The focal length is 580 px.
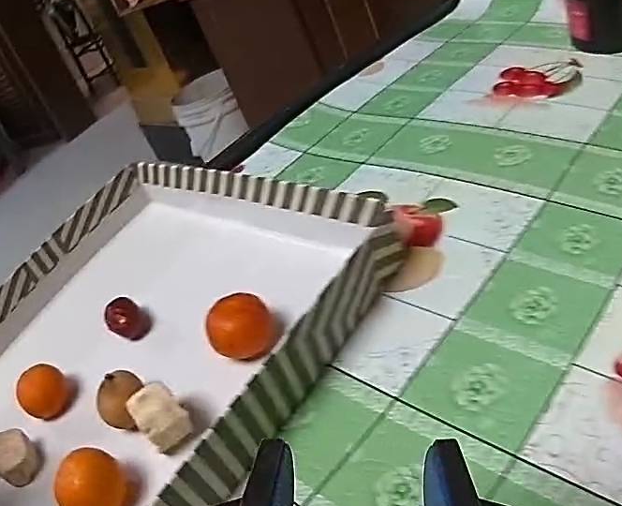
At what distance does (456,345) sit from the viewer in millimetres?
245

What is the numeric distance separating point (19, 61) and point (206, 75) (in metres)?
1.98

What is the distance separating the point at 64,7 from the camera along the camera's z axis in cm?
394.2

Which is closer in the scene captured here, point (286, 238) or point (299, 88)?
point (286, 238)

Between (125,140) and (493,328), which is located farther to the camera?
(125,140)

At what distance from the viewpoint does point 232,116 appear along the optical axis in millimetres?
1973

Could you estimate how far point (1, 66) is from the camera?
3395mm

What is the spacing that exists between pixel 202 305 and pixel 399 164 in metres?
0.16

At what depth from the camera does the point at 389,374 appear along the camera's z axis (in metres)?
0.25

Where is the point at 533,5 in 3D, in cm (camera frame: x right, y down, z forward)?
(22.2, -26.0, 52.4)

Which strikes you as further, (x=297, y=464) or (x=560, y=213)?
(x=560, y=213)

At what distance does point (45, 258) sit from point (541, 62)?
0.41m

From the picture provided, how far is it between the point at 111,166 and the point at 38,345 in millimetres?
2723

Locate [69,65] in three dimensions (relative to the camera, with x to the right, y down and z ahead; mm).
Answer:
(-1736, -1378, 3758)

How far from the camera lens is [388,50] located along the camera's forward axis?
548 millimetres

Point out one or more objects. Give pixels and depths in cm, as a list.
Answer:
- dark jar [599,8]: 39.0 cm
- red date [126,318]: 31.5 cm

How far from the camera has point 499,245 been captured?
11.18 inches

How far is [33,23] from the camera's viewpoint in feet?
10.91
